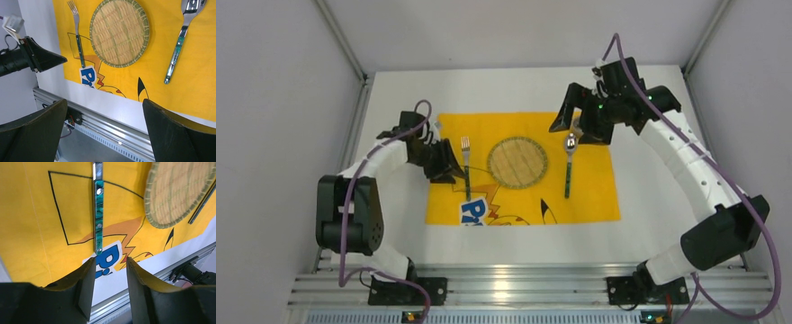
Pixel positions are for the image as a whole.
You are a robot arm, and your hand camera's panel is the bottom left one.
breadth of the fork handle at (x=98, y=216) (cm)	1
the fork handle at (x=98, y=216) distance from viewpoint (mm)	169
